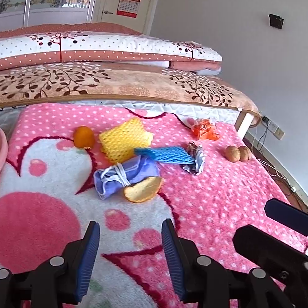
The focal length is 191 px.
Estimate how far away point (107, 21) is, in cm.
242.1
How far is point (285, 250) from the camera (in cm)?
6.8
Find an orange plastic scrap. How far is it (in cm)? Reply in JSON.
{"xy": [204, 129], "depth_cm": 37.0}
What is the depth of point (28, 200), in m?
0.206
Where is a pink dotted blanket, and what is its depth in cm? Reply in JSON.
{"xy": [207, 195], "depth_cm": 27.6}
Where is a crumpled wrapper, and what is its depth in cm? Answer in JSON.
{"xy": [196, 158], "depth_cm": 30.0}
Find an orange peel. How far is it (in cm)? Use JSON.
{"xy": [143, 190], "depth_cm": 24.6}
